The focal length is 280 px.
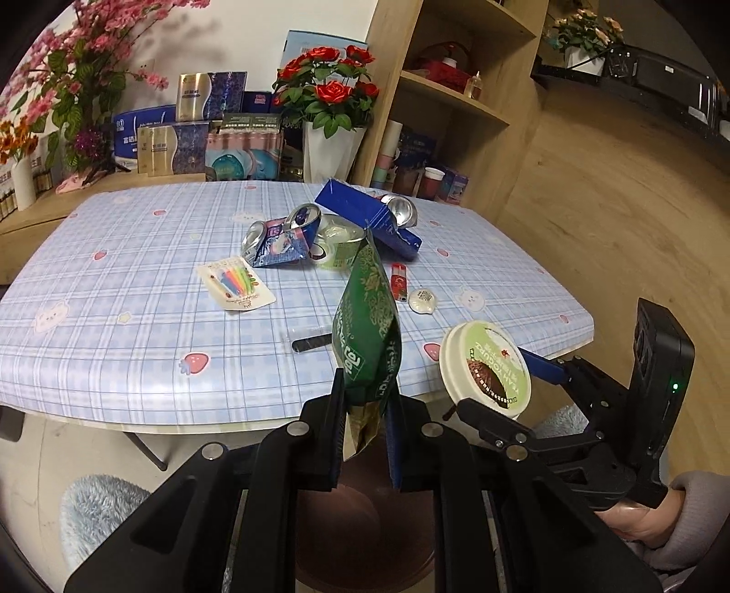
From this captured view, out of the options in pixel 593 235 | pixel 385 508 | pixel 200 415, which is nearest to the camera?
pixel 200 415

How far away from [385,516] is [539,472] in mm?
553

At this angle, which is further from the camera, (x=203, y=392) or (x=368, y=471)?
(x=368, y=471)

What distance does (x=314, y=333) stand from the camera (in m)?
0.29

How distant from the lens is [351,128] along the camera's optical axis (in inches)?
23.96

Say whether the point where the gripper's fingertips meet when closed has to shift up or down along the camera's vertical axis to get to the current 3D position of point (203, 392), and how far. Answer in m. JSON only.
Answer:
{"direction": "down", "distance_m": 0.044}

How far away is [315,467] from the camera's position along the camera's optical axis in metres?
0.06

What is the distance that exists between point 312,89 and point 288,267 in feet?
1.54

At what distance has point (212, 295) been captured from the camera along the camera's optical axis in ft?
0.97

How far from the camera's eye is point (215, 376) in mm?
221

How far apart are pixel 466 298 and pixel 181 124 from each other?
2.889 feet

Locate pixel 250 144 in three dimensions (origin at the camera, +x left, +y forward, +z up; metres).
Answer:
(0.274, 0.565, 0.386)

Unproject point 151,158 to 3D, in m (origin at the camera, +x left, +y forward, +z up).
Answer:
(0.651, 0.593, 0.448)

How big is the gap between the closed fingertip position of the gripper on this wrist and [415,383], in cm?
17.1

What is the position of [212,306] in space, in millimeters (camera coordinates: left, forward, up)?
(168, 283, -4)

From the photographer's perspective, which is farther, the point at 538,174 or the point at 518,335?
the point at 538,174

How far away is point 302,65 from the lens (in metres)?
0.48

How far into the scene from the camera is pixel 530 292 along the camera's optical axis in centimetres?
50.8

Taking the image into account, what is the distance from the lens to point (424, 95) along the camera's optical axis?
0.78 metres

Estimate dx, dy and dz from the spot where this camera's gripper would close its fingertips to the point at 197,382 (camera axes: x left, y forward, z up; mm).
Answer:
(147, 81, -36)

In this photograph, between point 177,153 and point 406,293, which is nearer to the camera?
point 406,293

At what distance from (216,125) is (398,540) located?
110.1 centimetres

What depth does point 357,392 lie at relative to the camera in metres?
0.10

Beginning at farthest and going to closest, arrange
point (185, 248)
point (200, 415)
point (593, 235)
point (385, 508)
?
point (593, 235) → point (385, 508) → point (185, 248) → point (200, 415)

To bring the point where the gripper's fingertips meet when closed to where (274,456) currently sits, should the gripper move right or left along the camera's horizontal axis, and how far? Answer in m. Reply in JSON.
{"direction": "left", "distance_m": 0.023}

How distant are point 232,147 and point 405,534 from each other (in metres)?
0.90

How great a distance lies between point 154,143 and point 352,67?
614 millimetres
